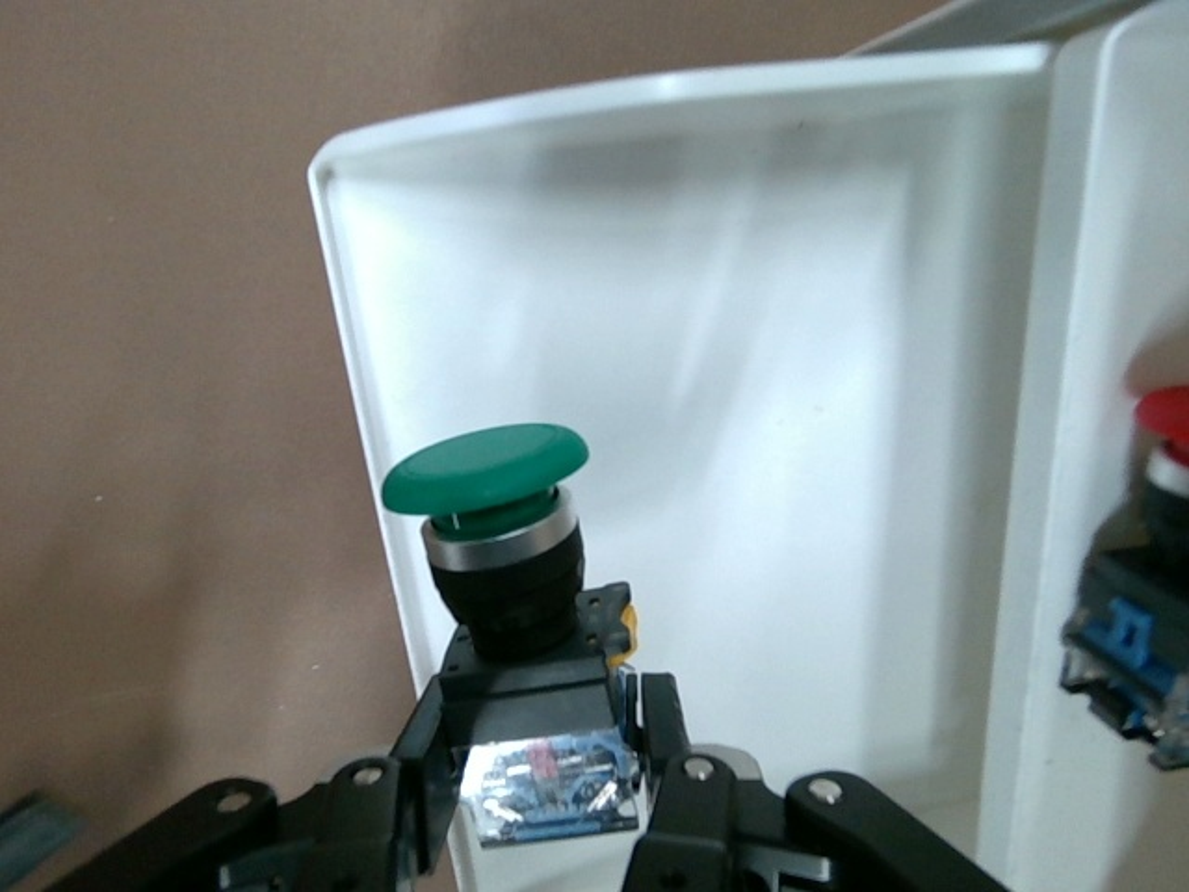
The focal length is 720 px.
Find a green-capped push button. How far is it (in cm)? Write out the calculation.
Location: (485, 484)
Opposite edges: (387, 508), (586, 458)
Size in pixels = sqrt((586 - 387)^2 + (508 - 458)^2) = 205 px
Real size ≈ 3.7 cm
Distance = focal length * real size / size in pixels = 720 * 3.7 / 205 = 13.0 cm
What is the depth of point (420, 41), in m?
0.245
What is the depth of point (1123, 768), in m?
0.290
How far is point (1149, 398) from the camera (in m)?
0.228
